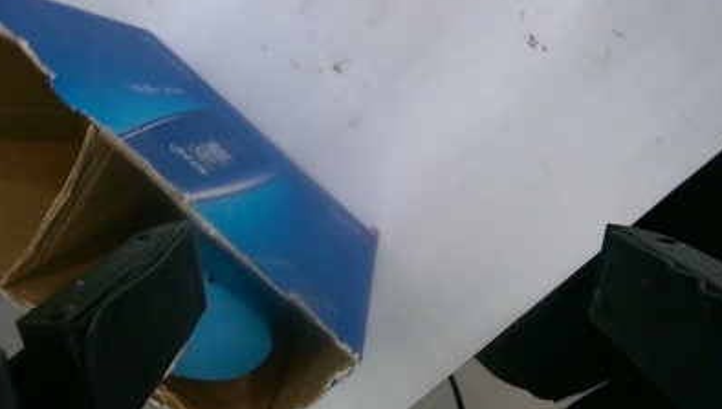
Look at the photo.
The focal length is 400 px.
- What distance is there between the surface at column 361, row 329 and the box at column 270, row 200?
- 89 millimetres
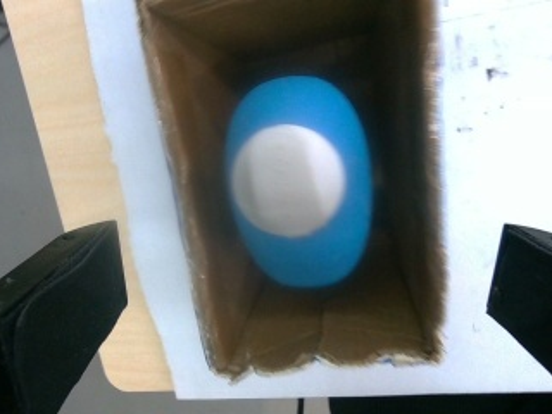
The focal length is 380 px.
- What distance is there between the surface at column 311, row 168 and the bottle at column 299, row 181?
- 5 millimetres
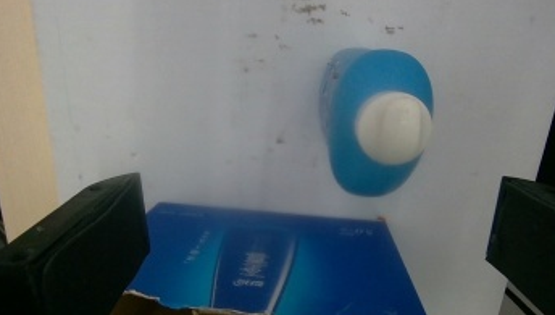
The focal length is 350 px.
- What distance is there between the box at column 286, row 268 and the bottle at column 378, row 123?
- 162 millimetres
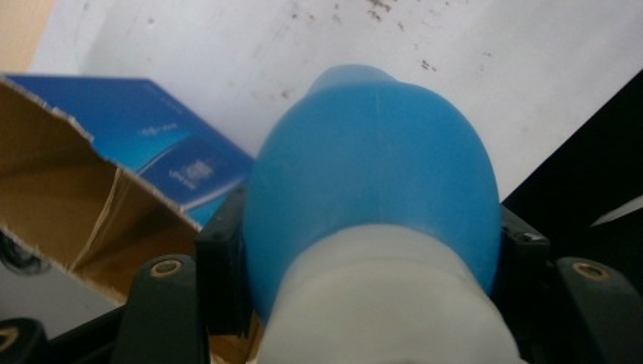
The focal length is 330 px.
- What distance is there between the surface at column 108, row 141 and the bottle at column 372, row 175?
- 217 millimetres
